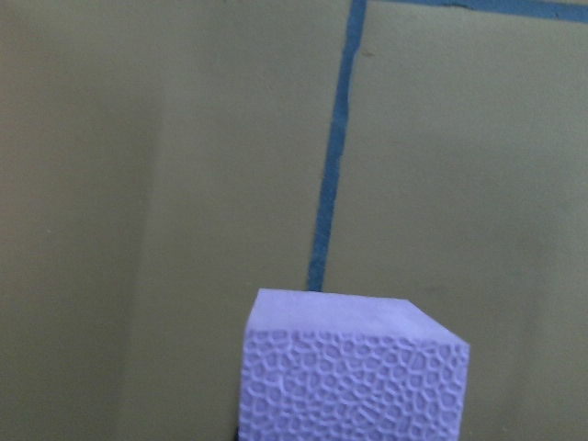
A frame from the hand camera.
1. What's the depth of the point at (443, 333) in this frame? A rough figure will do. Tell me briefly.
It's about 11 centimeters away.
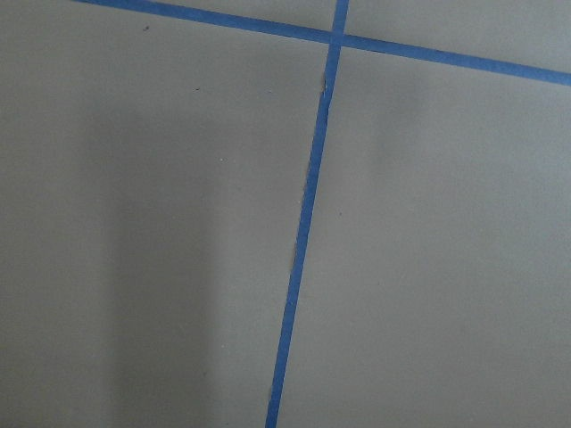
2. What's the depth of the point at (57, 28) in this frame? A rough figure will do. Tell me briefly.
It's about 34 centimeters away.
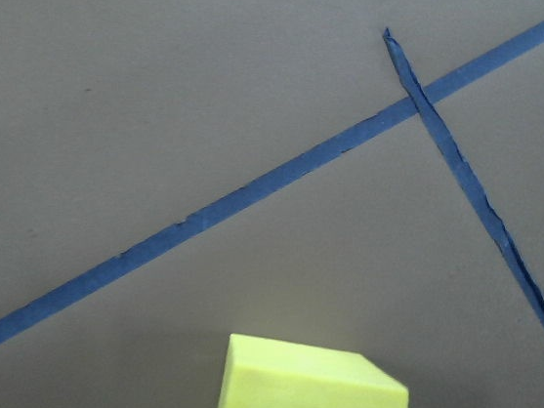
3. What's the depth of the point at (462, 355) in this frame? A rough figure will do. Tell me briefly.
It's about 22 centimeters away.
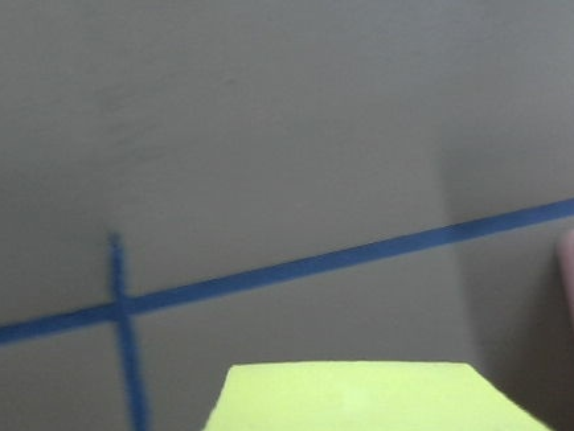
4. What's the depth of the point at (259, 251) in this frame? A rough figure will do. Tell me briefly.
It's about 33 centimeters away.
